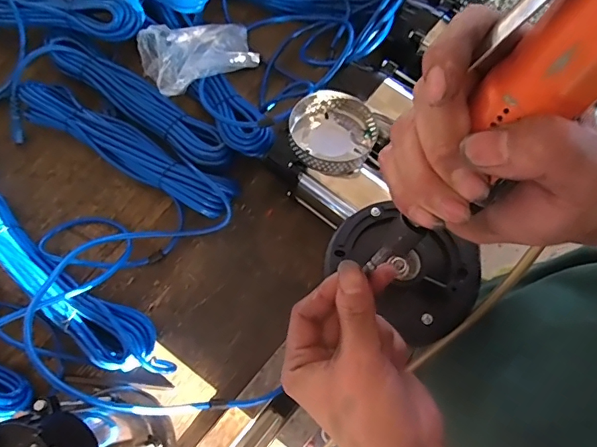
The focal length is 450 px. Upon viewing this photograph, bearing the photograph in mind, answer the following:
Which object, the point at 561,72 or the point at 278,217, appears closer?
the point at 561,72

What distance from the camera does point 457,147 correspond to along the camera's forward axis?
0.615ft

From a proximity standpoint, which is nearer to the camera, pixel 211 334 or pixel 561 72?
pixel 561 72

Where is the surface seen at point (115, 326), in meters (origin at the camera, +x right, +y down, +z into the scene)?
(-0.230, 0.130, 0.548)

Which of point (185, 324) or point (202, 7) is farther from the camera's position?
point (202, 7)

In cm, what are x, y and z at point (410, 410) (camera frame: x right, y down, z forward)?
(6.5, 11.0, 26.3)

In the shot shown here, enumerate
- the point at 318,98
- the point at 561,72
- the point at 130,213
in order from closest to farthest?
1. the point at 561,72
2. the point at 318,98
3. the point at 130,213

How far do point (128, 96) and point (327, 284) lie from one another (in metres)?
0.52

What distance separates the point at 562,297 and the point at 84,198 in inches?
24.07

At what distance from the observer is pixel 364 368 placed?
0.26 m

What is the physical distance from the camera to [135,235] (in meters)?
0.60

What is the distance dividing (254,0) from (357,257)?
0.56m

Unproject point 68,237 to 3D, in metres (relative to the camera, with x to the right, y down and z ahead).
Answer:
(-0.331, 0.021, 0.631)

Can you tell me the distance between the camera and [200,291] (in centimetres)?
61.3

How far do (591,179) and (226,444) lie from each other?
1.654ft

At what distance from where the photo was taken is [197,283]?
24.26 inches

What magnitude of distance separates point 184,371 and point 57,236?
266 millimetres

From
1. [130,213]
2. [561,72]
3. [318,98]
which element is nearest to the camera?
[561,72]

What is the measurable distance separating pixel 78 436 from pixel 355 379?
0.25 meters

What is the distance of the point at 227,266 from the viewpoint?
62.4 cm

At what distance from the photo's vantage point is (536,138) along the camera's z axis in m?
0.17

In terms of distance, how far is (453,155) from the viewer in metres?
0.19

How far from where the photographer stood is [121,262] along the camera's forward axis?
59.1 cm
